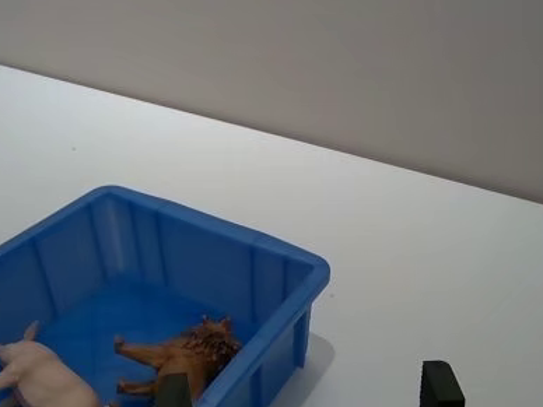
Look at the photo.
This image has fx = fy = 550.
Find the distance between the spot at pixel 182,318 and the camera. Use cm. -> 37.7 centimetres
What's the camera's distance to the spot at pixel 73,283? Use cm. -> 37.7 centimetres
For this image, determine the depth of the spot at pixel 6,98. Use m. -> 0.703 metres
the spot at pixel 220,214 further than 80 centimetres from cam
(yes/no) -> no
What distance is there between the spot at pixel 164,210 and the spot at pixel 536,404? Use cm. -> 26.4 centimetres
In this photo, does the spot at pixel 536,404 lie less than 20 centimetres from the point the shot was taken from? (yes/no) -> no
